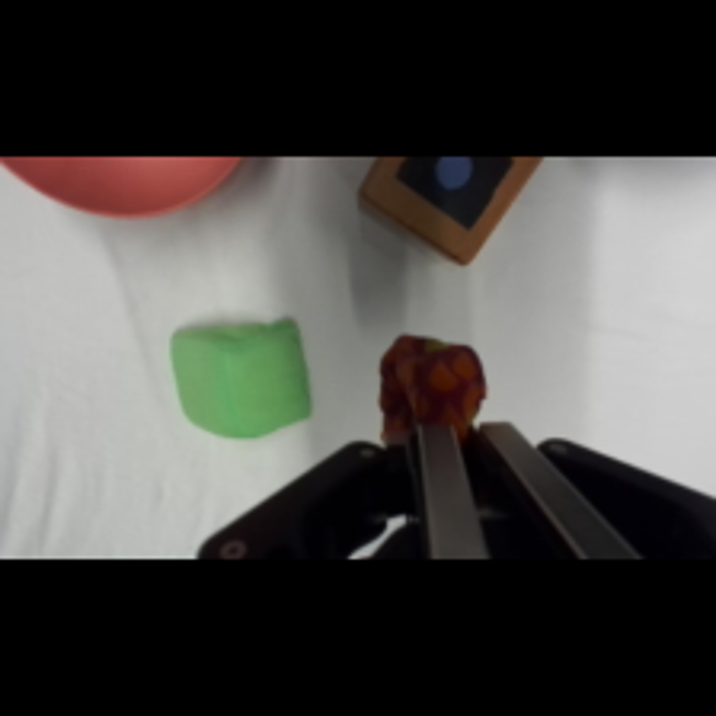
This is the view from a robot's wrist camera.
Q1. Give the 3D distance separating the salmon-red bowl at pixel (119, 186) and the green block at pixel (247, 381). Answer in cm. Leave out the unit.
A1. 15.0

Q2. open gripper how much for the green block? Answer in cm. Leave out the unit.
A2. 9.8

Q3. Work out how far the salmon-red bowl is from the camera's viewpoint. Answer in cm. Leave out the unit.
A3. 24.8

